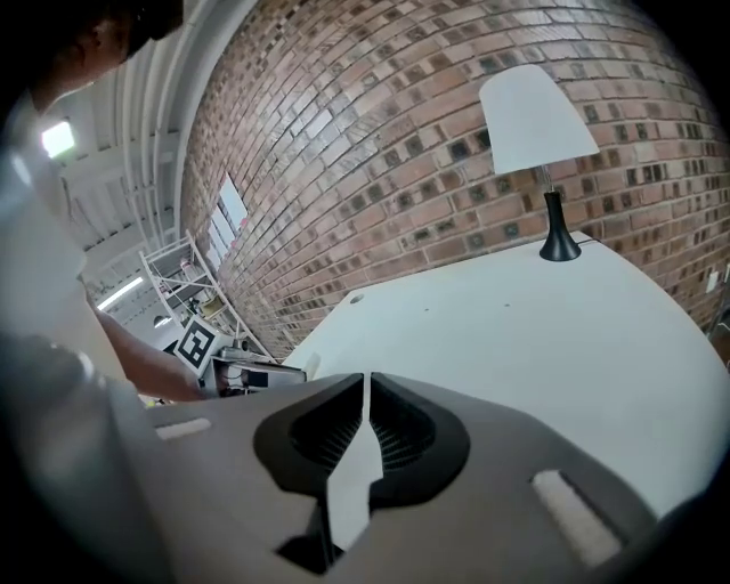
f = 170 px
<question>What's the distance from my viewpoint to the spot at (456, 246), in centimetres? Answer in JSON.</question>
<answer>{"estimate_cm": 46.2}</answer>
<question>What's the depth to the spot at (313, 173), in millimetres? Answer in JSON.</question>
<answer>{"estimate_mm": 528}</answer>
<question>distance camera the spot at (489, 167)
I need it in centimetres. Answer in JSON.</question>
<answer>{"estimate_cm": 31.7}</answer>
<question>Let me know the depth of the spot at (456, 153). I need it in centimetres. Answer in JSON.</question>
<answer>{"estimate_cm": 33.5}</answer>
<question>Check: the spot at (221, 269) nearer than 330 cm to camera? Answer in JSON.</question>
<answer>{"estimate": true}</answer>
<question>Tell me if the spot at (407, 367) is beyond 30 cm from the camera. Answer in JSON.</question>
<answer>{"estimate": false}</answer>
